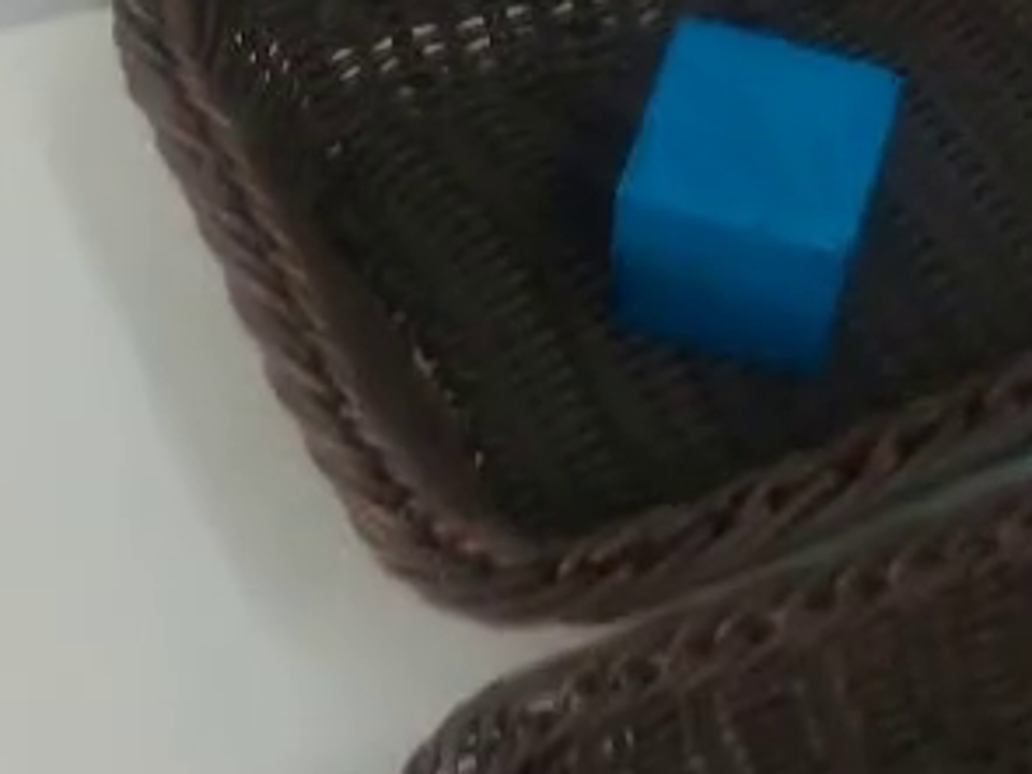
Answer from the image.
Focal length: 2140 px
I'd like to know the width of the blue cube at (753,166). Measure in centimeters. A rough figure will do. 5
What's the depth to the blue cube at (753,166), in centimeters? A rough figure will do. 44
